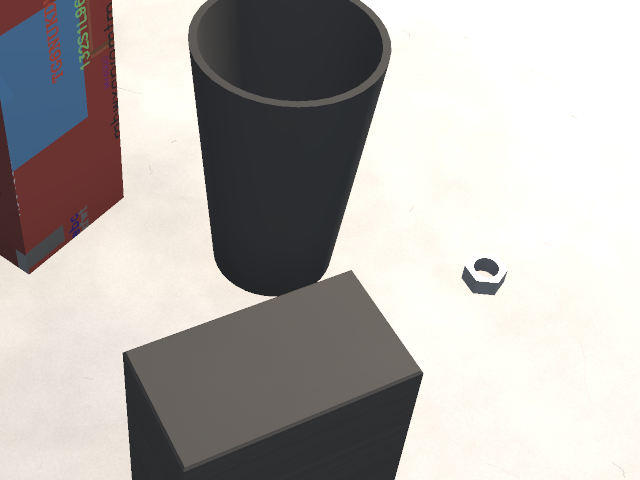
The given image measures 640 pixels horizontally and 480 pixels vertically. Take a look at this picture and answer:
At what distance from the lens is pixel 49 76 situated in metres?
0.41

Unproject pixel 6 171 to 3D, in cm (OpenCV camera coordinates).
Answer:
(-11.7, -2.6, 42.0)

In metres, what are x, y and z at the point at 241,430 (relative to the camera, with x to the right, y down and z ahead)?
(-0.023, 0.055, 0.324)

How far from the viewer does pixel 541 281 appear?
485 mm

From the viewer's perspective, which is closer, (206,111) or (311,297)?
(311,297)

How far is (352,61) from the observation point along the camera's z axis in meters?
0.43

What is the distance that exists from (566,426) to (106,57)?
8.98 inches

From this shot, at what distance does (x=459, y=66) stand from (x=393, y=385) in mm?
277

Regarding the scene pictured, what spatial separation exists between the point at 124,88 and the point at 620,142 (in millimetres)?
243

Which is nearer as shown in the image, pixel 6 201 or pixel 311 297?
pixel 311 297

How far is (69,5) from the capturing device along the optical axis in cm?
39.7

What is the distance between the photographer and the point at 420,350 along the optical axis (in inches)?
17.91

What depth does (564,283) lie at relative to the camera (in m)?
0.49

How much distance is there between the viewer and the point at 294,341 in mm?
347

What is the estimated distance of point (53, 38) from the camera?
399mm

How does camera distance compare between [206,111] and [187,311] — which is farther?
[187,311]

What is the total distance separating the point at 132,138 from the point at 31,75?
0.12m
